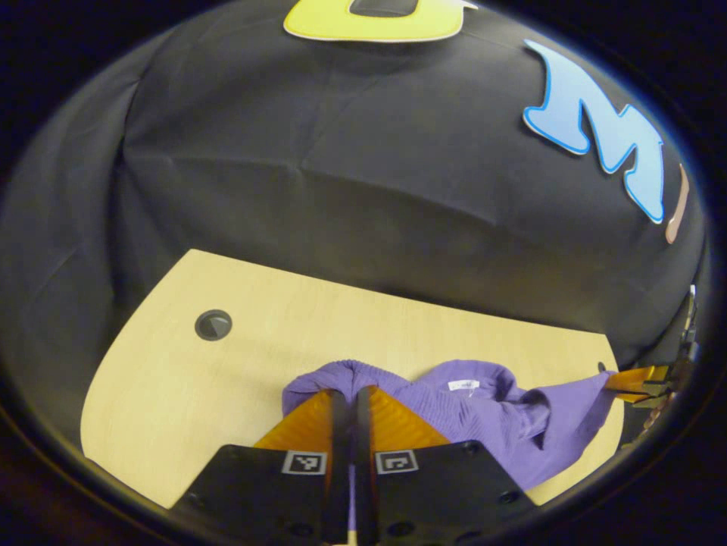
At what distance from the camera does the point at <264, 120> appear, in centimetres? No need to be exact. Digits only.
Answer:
32
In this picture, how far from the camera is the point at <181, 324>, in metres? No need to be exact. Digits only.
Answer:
0.29
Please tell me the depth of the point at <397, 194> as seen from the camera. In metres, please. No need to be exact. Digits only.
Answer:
0.37
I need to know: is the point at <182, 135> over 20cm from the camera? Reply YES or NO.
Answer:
YES.
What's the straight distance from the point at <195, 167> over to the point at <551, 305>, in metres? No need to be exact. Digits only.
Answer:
0.91
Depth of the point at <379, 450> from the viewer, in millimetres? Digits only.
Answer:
65
